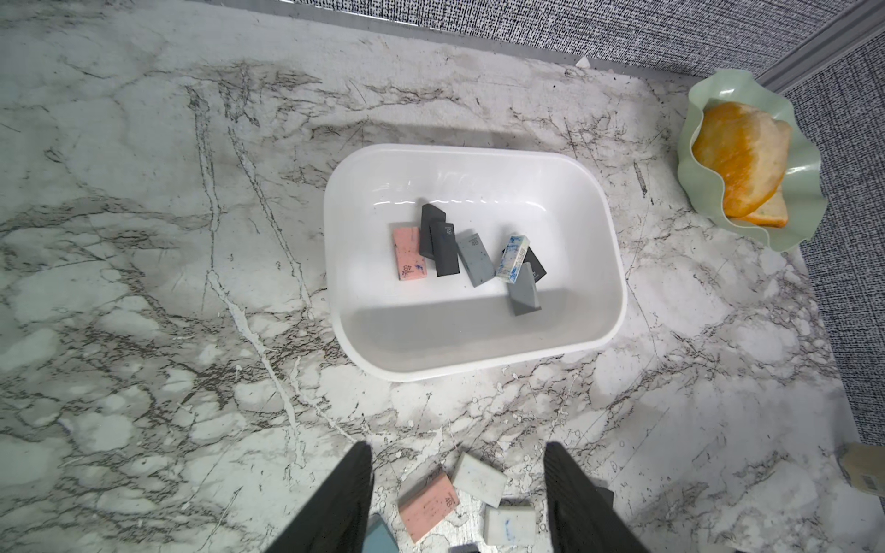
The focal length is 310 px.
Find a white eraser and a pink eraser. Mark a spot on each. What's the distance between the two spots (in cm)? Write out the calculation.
White eraser: at (477, 479), depth ≈ 25.3 cm
Pink eraser: at (428, 508), depth ≈ 23.8 cm
Offset across the image ≈ 4.1 cm
Depth offset = 25.3 - 23.8 = 1.5 cm
Straight-line distance = √(offset across the image² + depth offset²) = √(4.1² + 1.5²) = 4.4 cm
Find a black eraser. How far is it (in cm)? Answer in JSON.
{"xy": [440, 229], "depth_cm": 26.9}
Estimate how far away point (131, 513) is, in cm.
19.6
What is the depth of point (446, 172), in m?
0.262
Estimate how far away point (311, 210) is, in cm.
26.4
